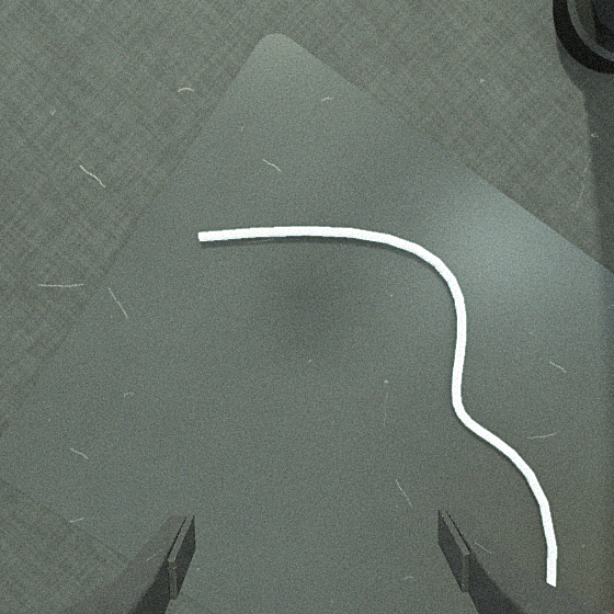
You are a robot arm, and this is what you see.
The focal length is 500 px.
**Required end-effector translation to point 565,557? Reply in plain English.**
Travel 19.5 centimeters right, 14.0 centimeters down and 20.8 centimeters forward.

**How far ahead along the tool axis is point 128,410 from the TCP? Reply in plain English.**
Point 128,410 is 20.6 centimeters ahead.

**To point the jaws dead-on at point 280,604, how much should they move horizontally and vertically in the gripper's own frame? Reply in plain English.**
2.2 centimeters left and 17.7 centimeters down to line up with point 280,604.

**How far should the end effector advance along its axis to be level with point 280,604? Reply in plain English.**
Roughly 20.8 centimeters ahead of the tips.

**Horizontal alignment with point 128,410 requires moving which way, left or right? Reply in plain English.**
My answer: left.

